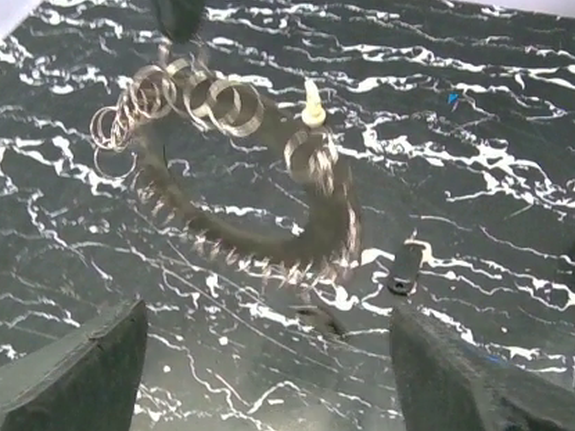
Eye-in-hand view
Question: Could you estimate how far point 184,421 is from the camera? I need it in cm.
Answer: 38.8 centimeters

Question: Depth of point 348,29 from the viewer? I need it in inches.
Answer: 26.0 inches

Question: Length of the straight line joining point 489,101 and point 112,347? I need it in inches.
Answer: 21.1 inches

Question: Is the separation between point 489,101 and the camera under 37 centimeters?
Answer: Nope

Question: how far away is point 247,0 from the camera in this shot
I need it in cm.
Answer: 71.2 centimeters

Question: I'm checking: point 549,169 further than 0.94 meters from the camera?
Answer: Nope

